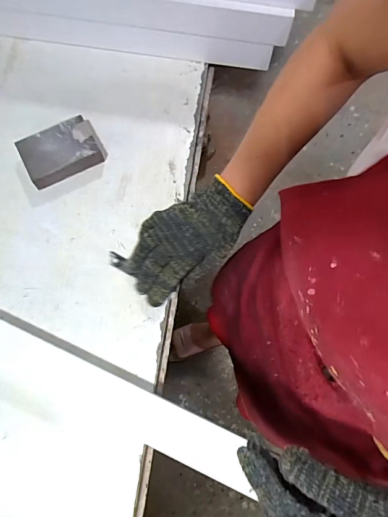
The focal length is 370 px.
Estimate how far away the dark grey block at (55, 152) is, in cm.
50.4
